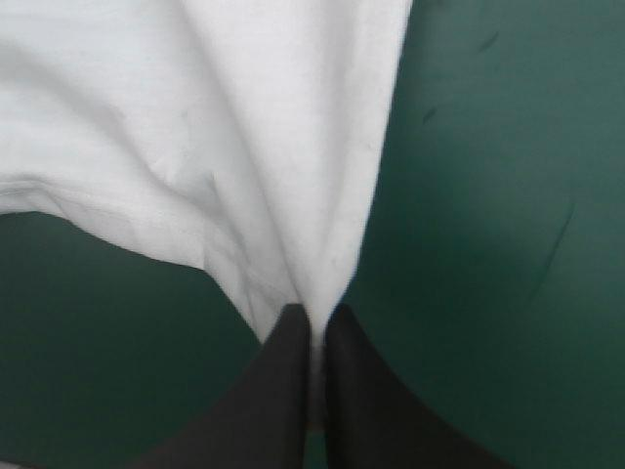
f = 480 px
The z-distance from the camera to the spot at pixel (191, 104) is 187mm.
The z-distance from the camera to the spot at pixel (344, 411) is 74mm.
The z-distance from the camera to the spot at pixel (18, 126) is 203mm.
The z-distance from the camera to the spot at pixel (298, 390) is 80mm.
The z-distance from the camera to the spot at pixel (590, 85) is 165mm.
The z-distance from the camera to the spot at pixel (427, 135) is 178mm.
